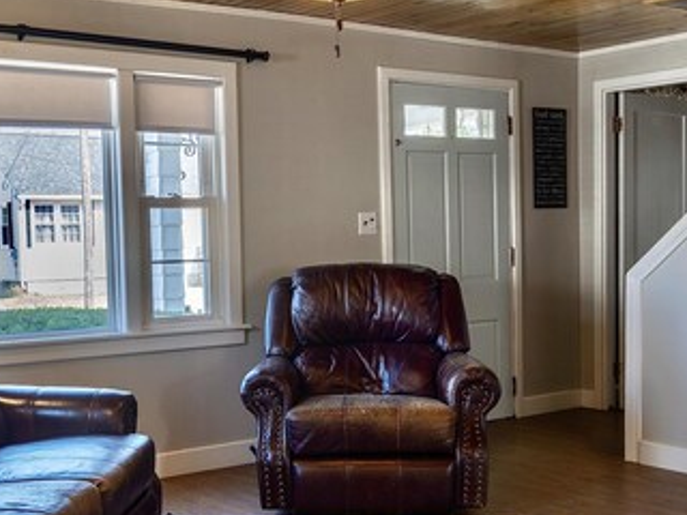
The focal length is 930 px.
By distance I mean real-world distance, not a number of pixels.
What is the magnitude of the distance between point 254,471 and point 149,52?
6.96ft

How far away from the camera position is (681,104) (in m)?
6.13

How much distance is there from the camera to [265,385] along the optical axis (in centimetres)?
378

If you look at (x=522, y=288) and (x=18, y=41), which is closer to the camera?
(x=18, y=41)

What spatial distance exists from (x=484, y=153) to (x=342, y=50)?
3.84 feet

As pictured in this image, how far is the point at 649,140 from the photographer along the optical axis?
607 cm

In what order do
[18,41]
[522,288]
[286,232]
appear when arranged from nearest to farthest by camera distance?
[18,41] < [286,232] < [522,288]

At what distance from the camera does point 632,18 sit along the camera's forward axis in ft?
17.0

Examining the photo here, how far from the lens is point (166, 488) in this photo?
14.2 ft

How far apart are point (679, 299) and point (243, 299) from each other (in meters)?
2.16

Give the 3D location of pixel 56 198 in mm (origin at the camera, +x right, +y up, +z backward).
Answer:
(-1340, 275, -4320)

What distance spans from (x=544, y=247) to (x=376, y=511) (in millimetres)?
2729

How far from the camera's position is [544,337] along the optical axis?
6.02m

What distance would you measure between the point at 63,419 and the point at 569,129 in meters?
3.96

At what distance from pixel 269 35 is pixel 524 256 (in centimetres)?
216

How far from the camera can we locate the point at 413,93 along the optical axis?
541cm

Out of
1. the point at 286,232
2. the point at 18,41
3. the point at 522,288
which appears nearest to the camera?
the point at 18,41

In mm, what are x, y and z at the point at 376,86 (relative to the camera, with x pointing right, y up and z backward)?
(182, 945, -5237)

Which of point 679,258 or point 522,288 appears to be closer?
point 679,258

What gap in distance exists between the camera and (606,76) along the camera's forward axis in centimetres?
600

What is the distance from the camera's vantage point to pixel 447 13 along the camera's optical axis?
16.2ft

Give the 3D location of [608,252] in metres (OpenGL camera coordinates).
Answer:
(1.69, 0.03, -6.03)

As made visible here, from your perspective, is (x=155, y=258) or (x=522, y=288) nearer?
(x=155, y=258)
